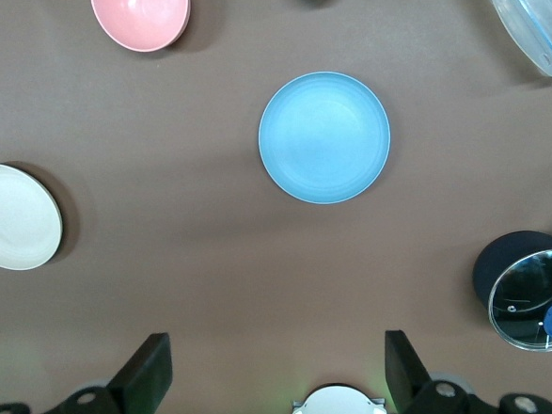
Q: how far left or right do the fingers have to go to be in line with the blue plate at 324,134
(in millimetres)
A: Right: 48 mm
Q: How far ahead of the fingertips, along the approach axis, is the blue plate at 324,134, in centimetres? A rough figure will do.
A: Around 42 cm
